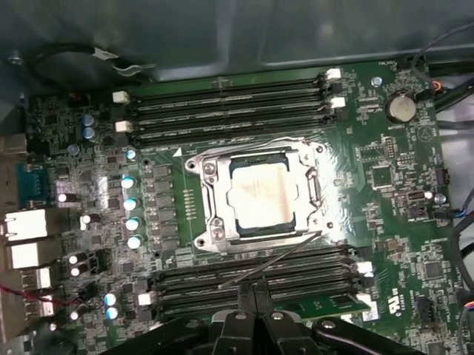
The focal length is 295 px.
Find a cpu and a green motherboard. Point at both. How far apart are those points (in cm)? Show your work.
Cpu: pixel (258, 195), depth ~ 20.5 cm
Green motherboard: pixel (385, 178), depth ~ 21.9 cm
Gap across the image ~ 9.7 cm
Depth gap = 21.9 - 20.5 = 1.4 cm
Total distance = sqrt(gap across the image**2 + depth gap**2) = sqrt(9.7**2 + 1.4**2) = 9.8 cm
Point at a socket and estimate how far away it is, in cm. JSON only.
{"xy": [209, 198], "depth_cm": 20.8}
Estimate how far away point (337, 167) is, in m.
0.217
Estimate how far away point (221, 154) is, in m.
0.209
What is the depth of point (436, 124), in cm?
22.4
